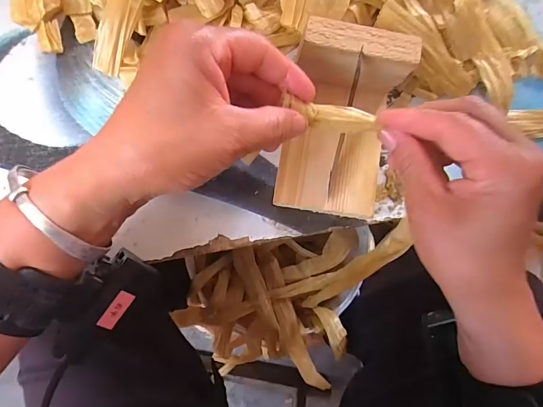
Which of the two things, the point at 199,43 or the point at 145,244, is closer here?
the point at 199,43

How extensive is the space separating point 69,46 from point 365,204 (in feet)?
0.820

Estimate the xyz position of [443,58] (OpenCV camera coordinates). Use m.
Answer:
(0.127, -0.107, 0.280)

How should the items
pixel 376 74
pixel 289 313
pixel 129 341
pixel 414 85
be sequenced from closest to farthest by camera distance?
pixel 376 74 < pixel 414 85 < pixel 129 341 < pixel 289 313

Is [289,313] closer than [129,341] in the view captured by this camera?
No

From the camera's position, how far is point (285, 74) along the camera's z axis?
0.217 m

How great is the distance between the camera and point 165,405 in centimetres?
35.5

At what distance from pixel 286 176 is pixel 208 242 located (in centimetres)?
7.4

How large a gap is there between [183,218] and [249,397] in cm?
59.8

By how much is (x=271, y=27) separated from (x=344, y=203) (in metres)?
0.141

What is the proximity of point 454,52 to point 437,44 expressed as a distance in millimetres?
19

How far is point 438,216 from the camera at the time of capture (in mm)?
203

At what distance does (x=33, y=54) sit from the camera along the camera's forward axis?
0.284 m

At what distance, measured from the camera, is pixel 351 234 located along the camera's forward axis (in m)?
0.556

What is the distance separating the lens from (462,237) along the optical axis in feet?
0.644

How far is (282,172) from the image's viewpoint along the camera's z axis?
0.276 metres

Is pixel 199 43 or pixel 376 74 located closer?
pixel 199 43

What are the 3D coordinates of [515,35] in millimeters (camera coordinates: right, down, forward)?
(194, -133, 301)

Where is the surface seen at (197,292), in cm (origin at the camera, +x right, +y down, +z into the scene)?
(-9.8, 11.8, 50.0)

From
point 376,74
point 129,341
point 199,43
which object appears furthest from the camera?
point 129,341

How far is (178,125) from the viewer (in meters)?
0.173

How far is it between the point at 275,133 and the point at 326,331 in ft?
1.196

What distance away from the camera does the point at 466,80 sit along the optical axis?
0.291 meters
